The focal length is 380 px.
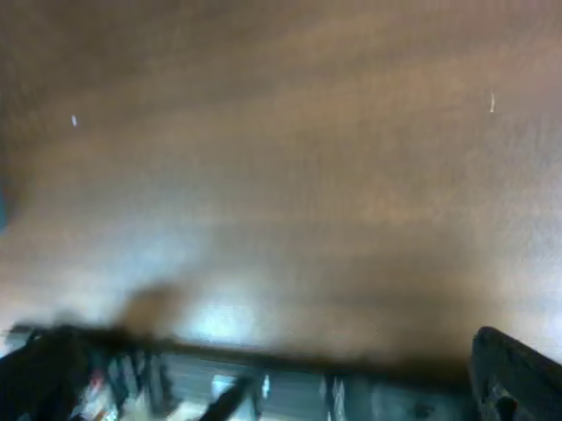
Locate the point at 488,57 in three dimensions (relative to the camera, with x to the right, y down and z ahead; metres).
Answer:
(0.145, -0.107, 0.267)

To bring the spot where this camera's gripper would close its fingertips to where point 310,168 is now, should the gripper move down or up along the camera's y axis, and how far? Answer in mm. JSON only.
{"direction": "up", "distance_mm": 72}

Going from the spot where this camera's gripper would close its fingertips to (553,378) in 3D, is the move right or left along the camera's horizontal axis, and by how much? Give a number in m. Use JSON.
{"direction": "right", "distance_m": 0.052}

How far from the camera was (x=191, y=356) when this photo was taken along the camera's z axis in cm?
44.6

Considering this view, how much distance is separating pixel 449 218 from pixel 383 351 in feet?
0.451

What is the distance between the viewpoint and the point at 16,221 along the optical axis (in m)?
0.551

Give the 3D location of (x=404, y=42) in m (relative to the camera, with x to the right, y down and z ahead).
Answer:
(0.093, -0.127, 0.287)

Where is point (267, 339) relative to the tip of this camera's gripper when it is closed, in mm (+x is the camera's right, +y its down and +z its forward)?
(-12, 102, 307)

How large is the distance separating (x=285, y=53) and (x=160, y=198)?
0.207 metres

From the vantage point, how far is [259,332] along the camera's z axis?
15.95 inches

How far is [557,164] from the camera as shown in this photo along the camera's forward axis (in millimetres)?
264

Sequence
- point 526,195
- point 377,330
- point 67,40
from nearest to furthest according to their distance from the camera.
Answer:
1. point 526,195
2. point 377,330
3. point 67,40

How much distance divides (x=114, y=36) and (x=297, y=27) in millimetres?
215

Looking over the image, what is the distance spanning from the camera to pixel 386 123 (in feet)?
1.001

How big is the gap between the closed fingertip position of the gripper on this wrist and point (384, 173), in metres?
0.245

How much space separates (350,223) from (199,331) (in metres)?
0.229

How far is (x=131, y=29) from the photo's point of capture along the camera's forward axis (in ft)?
1.283

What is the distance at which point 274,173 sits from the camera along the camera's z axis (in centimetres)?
35.6

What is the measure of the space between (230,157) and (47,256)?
35.3 centimetres

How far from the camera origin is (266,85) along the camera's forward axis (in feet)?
1.119

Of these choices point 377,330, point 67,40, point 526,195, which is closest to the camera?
point 526,195

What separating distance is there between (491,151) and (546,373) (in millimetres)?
244

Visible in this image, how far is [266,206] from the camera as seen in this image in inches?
14.46

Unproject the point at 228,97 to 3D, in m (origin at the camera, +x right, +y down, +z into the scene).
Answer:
(-0.050, -0.107, 0.360)

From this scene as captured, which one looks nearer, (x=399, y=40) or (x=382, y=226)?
(x=399, y=40)

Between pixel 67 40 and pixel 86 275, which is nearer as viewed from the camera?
pixel 67 40

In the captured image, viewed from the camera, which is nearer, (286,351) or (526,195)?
(526,195)
